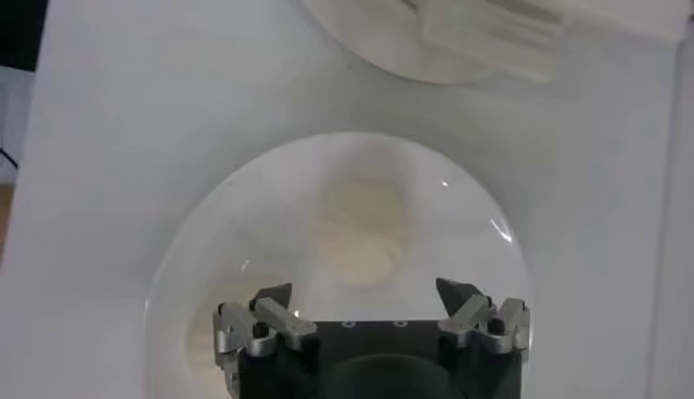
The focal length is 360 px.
Prompt: Which object has the greater depth, the spot at pixel (x=192, y=260) or the baozi at pixel (x=363, y=229)?
Response: That's the baozi at pixel (x=363, y=229).

Prompt: Depth of the spot at pixel (x=620, y=163) from the viewer (inches)? Roughly is fine.
Response: About 15in from the camera.

Prompt: Would you say the spot at pixel (x=609, y=214) is behind the spot at pixel (x=127, y=152), depth-wise, from the camera's view?
Response: Yep.

Prompt: How far would I have to move to get from the spot at pixel (x=609, y=214) to the baozi at pixel (x=363, y=229) in a straight line (inches)? Roughly is fine.
Response: About 11in apart.

Prompt: Depth reading at the spot at pixel (x=208, y=381) (inches)? Roughly is fine.
Response: It's 10in away.

Prompt: I need to know if the spot at pixel (x=667, y=156) is closer than 7in to the camera.
Response: Nope.

Prompt: How far into the scene is the spot at pixel (x=118, y=270), counting from the camera (inches)? Roughly is fine.
Response: The spot at pixel (x=118, y=270) sits about 10in away.

Prompt: how far the spot at pixel (x=118, y=270) from the spot at pixel (x=620, y=163)
(Unit: inches) Roughly is fine.
Response: Just about 19in.

